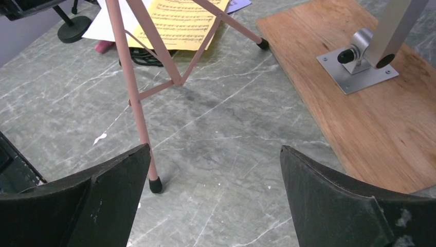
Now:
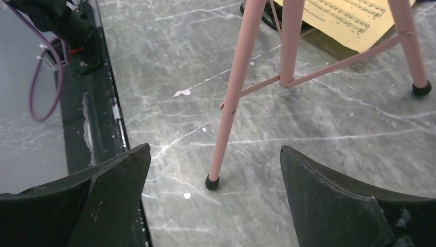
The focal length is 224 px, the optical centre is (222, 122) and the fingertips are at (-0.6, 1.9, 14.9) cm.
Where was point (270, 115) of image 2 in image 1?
[173, 114]
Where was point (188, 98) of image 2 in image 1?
[106, 138]
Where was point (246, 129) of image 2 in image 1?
[161, 132]
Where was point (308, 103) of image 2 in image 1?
[194, 93]
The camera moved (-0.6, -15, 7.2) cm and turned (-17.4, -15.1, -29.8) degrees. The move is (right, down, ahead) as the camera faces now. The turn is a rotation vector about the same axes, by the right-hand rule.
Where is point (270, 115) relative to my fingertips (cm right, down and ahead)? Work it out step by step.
In image 1: (173, 114)
Lens distortion: small
Corrected for the turn = (173, 114) rotated by (17.4, 15.1, 29.8) degrees = (258, 37)
Shift in y = 37 - 115 = -78 px
Pixels from centre = 37 - 122 = -85 px
Depth = (focal length * move down - pixels from centre * move ahead) / shift = (224 * (-15) - (-85) * 7.2) / (-78) = (-3360 - (-612)) / (-78) = -2748 / (-78) = 35.2 cm
Right of the camera = (x - centre x) * depth / focal length = (270 - 222) * 35.2 / 224 = 7.5 cm
Down from the camera = (y - centre y) * depth / focal length = (115 - 122) * 35.2 / 224 = -1.1 cm
From the fingertips = (right, down, depth) - fingertips = (7.5, -1.1, 35.2) - (-0.6, 1.9, 14.9) = (8.1, -3.0, 20.3) cm
Between the fingers? no
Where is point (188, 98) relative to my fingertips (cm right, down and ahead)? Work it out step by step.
In image 1: (106, 138)
Lens distortion: small
Corrected for the turn = (106, 138) rotated by (17.4, 15.1, 29.8) degrees = (191, 29)
Shift in y = 29 - 98 = -69 px
Pixels from centre = 29 - 122 = -93 px
Depth = (focal length * move down - pixels from centre * move ahead) / shift = (224 * (-15) - (-93) * 7.2) / (-69) = (-3360 - (-669.6)) / (-69) = -2690.4 / (-69) = 39.0 cm
Right of the camera ~ -5.8 cm
Down from the camera ~ -4.3 cm
From the fingertips = (right, down, depth) - fingertips = (-5.8, -4.3, 39.0) - (-0.6, 1.9, 14.9) = (-5.2, -6.2, 24.1) cm
Between the fingers? no
